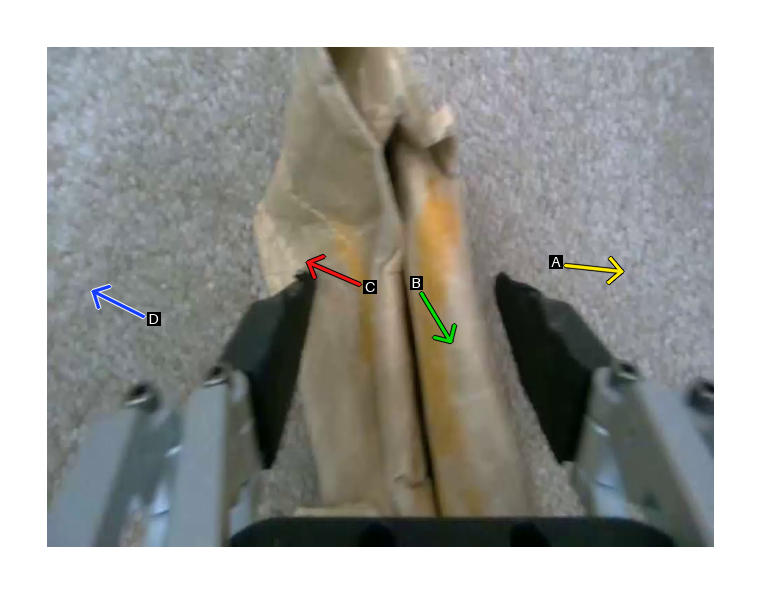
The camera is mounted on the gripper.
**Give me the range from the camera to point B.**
Approx. 4.2 inches.

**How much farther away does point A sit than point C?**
Approx. 1.0 inches.

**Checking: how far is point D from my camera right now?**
Approx. 4.6 inches.

